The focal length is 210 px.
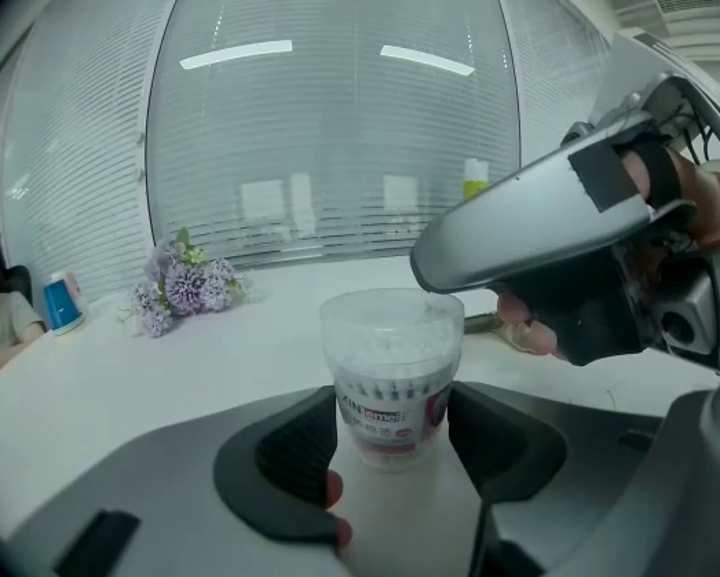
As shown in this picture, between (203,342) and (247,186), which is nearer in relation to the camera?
(203,342)

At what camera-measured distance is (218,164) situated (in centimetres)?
40.1

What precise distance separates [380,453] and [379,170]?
20.77 inches

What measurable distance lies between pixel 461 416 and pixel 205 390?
0.607 feet

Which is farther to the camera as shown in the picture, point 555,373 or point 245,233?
point 245,233

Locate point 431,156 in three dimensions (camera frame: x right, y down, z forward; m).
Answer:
(0.177, -0.344, 0.462)

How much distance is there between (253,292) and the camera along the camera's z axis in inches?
13.51

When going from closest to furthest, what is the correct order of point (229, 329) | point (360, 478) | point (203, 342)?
1. point (360, 478)
2. point (203, 342)
3. point (229, 329)

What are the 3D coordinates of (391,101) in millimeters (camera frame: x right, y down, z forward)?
(64, -459, 401)

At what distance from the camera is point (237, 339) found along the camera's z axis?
0.694 ft

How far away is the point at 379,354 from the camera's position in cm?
6.1

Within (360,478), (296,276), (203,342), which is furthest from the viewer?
(296,276)

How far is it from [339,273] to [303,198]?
0.683 feet

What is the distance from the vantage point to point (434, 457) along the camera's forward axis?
0.282 feet

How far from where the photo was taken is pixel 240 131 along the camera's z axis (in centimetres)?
38.3

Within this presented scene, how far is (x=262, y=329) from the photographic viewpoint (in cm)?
22.9

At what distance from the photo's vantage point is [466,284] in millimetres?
59

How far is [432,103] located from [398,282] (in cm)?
49.3

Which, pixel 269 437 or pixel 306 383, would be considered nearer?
pixel 269 437

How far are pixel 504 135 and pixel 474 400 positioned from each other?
2.470 feet

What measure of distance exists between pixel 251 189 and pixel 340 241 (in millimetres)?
247

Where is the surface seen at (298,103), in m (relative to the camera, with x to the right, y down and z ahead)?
(-0.153, -0.419, 0.380)

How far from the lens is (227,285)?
27.5 centimetres
